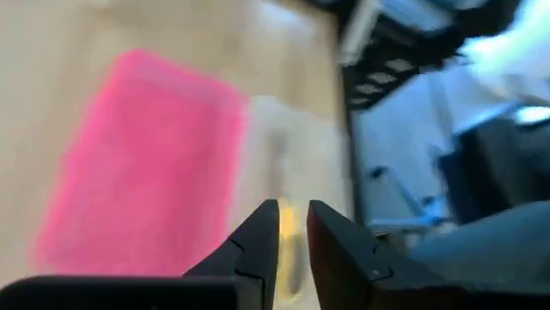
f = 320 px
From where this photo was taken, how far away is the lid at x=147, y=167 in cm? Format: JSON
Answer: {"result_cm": 30.3}
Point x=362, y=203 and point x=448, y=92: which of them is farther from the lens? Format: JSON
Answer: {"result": "point x=448, y=92"}
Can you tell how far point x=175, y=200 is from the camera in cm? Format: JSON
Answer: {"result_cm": 30.4}
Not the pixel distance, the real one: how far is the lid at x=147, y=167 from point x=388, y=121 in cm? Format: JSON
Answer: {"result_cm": 191.8}
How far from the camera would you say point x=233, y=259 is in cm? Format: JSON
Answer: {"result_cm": 6.4}
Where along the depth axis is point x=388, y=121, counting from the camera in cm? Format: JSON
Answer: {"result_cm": 202.0}
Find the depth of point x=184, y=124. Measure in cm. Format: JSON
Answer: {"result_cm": 34.3}
